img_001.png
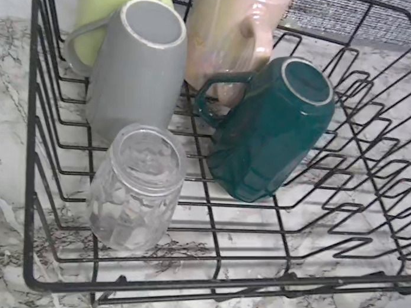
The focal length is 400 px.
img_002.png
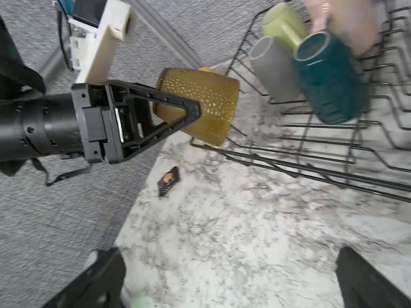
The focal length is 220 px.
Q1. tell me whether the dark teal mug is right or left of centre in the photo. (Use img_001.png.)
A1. right

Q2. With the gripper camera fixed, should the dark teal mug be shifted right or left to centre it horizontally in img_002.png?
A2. left

